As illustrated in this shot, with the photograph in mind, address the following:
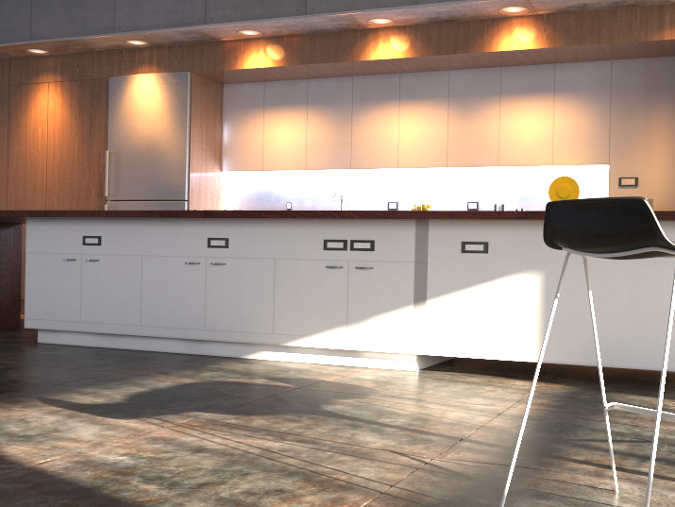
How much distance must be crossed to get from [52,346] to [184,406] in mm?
2708

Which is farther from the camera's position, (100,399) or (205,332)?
(205,332)

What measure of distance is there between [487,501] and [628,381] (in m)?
2.72

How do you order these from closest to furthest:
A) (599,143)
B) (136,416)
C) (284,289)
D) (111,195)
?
(136,416) < (284,289) < (599,143) < (111,195)

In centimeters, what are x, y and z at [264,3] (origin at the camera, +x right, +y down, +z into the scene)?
(-63, -216, 733)

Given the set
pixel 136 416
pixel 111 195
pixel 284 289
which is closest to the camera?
pixel 136 416

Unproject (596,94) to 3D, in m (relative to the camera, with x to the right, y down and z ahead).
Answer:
(2.23, -1.37, 7.13)

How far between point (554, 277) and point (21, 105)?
21.7 ft

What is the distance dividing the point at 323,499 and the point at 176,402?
5.46 ft

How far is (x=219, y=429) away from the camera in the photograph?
3.24 metres

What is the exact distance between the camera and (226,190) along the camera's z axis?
346 inches

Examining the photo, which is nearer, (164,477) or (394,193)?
(164,477)

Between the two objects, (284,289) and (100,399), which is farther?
(284,289)

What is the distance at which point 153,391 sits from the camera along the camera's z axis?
13.5ft

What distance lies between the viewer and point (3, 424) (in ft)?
10.8

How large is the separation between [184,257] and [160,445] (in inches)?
112

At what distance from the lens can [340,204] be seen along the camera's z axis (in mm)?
8400

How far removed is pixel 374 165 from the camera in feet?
26.2

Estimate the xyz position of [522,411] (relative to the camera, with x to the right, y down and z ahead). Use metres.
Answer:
(0.83, 0.71, 3.71)

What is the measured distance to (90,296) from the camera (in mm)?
6012

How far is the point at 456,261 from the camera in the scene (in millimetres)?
4884

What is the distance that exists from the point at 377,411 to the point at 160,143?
530 cm

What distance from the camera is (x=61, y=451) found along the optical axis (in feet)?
9.32
